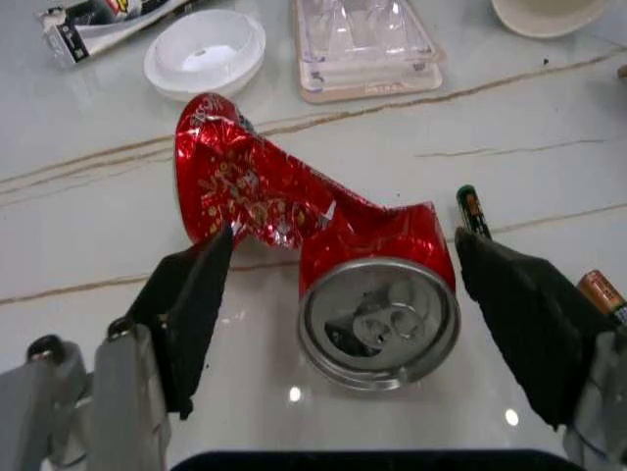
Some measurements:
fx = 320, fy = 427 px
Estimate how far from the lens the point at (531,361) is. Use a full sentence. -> Measured from the camera, the point at (531,361) is 8.7 cm away.
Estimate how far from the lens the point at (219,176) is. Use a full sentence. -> Measured from the camera, the point at (219,176) is 13.2 cm away.
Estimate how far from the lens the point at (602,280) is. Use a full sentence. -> Measured from the camera, the point at (602,280) is 13.3 cm away.
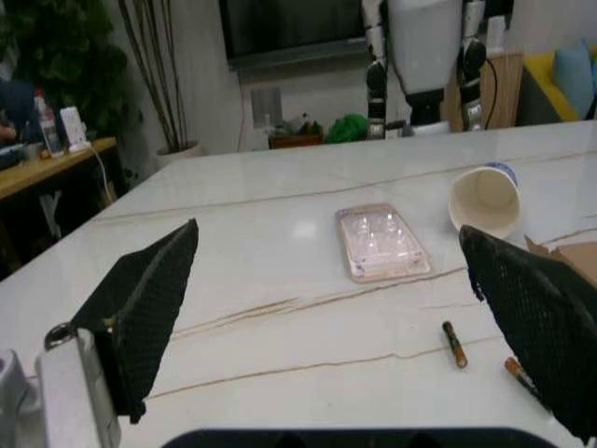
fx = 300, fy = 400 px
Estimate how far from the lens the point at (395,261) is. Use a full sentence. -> Measured from the camera, the point at (395,261) is 42.1 cm away.
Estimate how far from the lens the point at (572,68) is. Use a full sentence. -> Measured from the camera, the point at (572,68) is 175.7 cm away.
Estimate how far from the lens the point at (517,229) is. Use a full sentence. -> Measured from the camera, the point at (517,229) is 44.8 cm away.
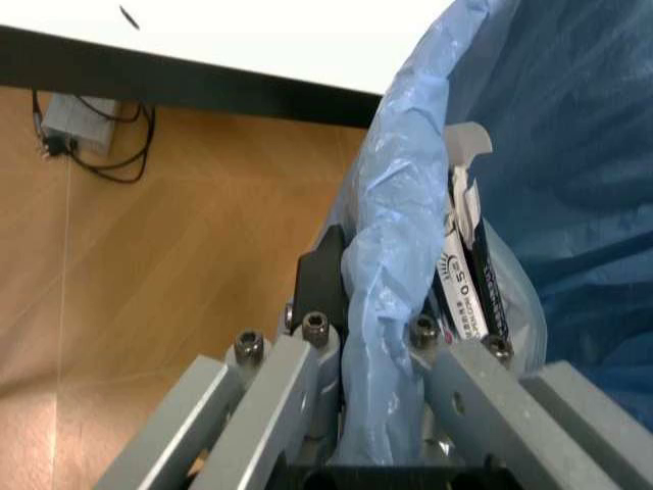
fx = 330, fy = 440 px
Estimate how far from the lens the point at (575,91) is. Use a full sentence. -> Measured from the camera, the point at (575,91) is 16.1 cm away.
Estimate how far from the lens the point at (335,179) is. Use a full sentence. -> Measured from the camera, the point at (335,179) is 112.9 cm away.
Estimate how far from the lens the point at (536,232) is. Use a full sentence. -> Measured from the camera, the point at (536,232) is 20.8 cm away.
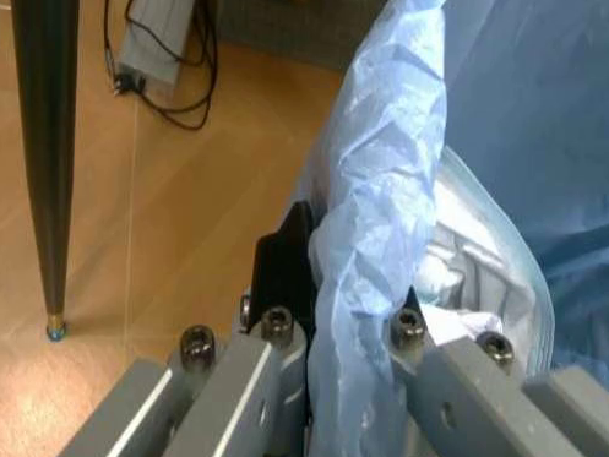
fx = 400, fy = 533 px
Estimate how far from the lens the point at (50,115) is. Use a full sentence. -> Measured from the camera, the point at (50,115) is 34.7 cm away.
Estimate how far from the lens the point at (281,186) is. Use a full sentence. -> Measured from the camera, the point at (281,186) is 100.8 cm away.
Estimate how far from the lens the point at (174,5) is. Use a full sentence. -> Measured from the camera, the point at (174,5) is 99.3 cm away.
